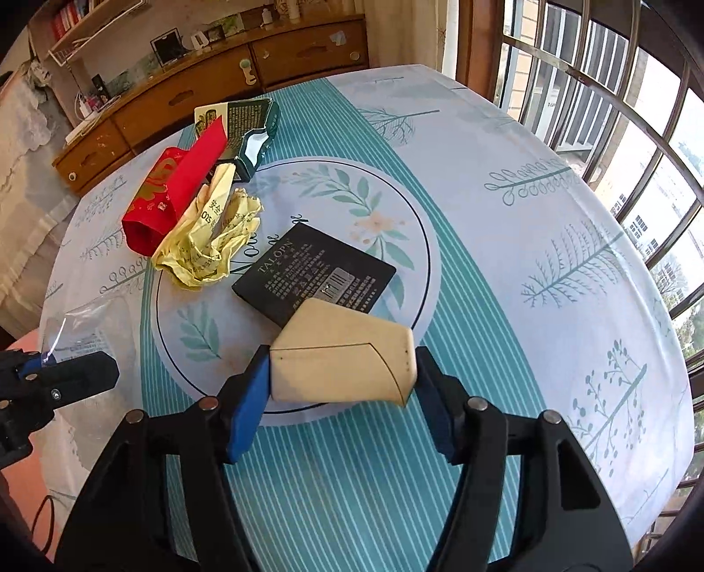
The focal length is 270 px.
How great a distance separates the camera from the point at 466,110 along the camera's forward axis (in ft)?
0.82

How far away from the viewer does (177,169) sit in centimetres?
13.3

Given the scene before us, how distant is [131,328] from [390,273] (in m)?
0.20

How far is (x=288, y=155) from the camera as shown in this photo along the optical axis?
0.763 feet

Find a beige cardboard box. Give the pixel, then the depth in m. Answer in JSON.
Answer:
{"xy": [343, 357], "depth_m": 0.105}

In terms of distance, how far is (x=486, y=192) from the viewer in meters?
0.18

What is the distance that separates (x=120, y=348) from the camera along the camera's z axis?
0.15m

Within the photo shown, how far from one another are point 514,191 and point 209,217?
0.729 feet

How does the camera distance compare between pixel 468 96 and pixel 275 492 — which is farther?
pixel 468 96

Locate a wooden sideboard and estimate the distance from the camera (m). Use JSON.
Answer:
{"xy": [185, 97], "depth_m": 0.591}

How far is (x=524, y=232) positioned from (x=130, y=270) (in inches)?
12.88

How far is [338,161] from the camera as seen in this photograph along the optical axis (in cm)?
21.6

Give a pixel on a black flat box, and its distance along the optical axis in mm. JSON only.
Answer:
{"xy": [315, 275], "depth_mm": 151}

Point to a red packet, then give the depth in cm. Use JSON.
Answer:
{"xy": [172, 198], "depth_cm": 13.3}

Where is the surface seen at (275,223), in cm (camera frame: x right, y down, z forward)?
(-4.9, -3.9, 18.9)

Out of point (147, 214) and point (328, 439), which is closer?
point (328, 439)

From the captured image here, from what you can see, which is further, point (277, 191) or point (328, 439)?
point (277, 191)

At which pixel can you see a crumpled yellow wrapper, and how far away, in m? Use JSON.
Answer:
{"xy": [207, 247], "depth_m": 0.145}

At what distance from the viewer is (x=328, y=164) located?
21.5 centimetres

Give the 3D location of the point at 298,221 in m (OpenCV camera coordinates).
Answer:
(-0.032, -0.040, 0.187)

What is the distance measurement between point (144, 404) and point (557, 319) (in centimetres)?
27.4

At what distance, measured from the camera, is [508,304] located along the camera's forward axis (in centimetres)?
13.8
